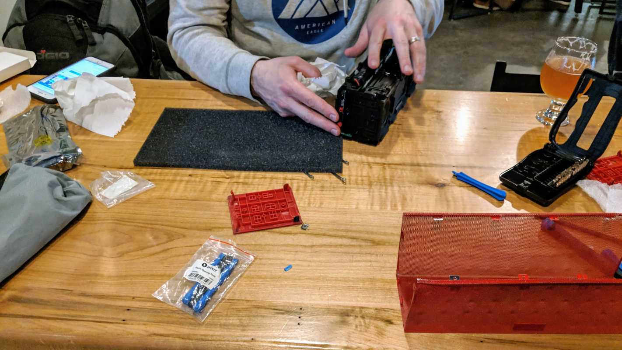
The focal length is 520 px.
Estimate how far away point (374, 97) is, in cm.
72.6
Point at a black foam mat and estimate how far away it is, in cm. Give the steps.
Location: (238, 141)
Endpoints: (147, 138), (343, 147)
Apparent size = sqrt((343 - 147)**2 + (147 - 138)**2) = 196 px
True size ~ 29.2 cm
Distance from the camera = focal length * true size / apparent size = 520 * 29.2 / 196 = 77.5 cm
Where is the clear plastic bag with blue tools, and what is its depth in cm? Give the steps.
Location: (205, 277)
Endpoints: (170, 304), (241, 247)
Apparent size = sqrt((241 - 170)**2 + (304 - 247)**2) = 91 px
True size ~ 10.3 cm
Distance from the camera = focal length * true size / apparent size = 520 * 10.3 / 91 = 58.9 cm
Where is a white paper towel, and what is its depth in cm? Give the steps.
Location: (96, 102)
Endpoints: (54, 93), (132, 109)
Apparent size = sqrt((132 - 54)**2 + (109 - 93)**2) = 80 px
True size ~ 12.5 cm
Distance from the camera = focal length * true size / apparent size = 520 * 12.5 / 80 = 81.2 cm
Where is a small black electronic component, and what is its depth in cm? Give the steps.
Location: (373, 98)
Endpoints: (352, 139), (396, 53)
Apparent size = sqrt((396 - 352)**2 + (139 - 53)**2) = 97 px
True size ~ 14.2 cm
Distance from the camera = focal length * true size / apparent size = 520 * 14.2 / 97 = 76.1 cm
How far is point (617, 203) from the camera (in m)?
0.66
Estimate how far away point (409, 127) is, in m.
0.81
